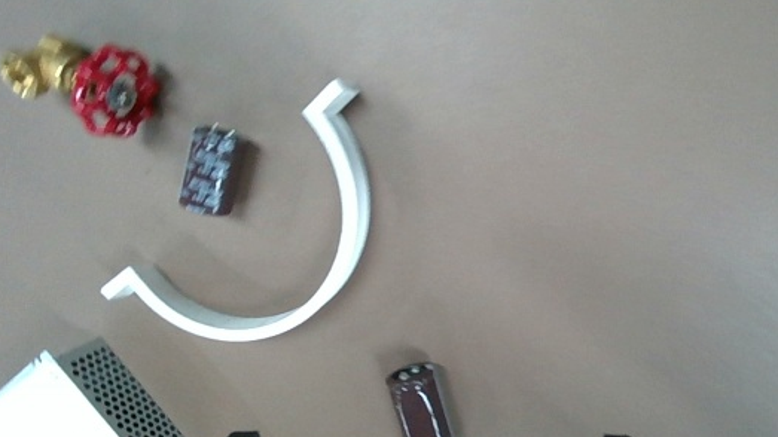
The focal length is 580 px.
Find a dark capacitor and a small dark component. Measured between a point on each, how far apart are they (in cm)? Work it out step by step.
Dark capacitor: pixel (423, 419), depth ≈ 34.0 cm
Small dark component: pixel (211, 170), depth ≈ 32.3 cm
Difference across the image ≈ 18.7 cm
Depth difference = 34.0 - 32.3 = 1.7 cm
Distance = √(difference across the image² + depth difference²) = √(18.7² + 1.7²) = 18.8 cm
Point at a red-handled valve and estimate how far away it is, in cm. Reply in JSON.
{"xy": [113, 89], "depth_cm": 30.8}
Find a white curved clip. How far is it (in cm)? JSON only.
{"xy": [316, 302], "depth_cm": 33.5}
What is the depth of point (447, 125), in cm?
32.5
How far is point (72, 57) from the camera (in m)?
0.325
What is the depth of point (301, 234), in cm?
34.9
